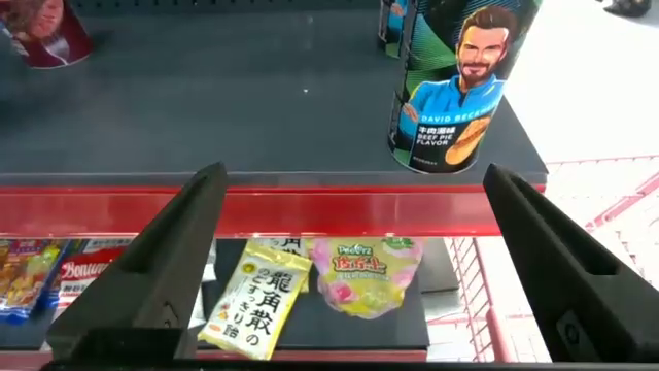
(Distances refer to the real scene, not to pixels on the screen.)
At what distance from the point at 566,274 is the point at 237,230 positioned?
0.667 feet

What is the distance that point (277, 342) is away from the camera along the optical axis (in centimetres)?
57.4

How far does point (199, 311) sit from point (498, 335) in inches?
18.91

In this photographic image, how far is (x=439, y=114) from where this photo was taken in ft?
0.640

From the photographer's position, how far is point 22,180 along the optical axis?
0.238m

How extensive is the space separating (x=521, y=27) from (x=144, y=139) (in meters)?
0.261

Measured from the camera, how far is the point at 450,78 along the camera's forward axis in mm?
179

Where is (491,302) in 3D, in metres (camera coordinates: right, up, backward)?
(0.193, -0.138, -0.396)

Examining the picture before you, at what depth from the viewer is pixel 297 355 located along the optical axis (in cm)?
56.6

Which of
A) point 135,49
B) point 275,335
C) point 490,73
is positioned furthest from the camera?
point 275,335

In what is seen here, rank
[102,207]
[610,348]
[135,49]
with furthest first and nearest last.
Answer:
1. [135,49]
2. [102,207]
3. [610,348]

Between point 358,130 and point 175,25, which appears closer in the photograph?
point 358,130

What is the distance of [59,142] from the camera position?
0.266m

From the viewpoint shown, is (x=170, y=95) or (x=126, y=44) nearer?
(x=170, y=95)

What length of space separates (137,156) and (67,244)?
0.574 meters

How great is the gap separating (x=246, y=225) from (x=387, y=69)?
199 millimetres

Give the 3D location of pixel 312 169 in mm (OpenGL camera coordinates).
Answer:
(-10, 11, -234)

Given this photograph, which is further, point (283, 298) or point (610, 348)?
point (283, 298)

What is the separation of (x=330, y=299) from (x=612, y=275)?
0.554m

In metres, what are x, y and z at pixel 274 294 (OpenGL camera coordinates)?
(-0.095, -0.196, -0.606)

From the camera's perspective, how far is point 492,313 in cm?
38.9

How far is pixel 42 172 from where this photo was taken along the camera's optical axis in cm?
24.1

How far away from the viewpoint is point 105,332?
2.54 inches
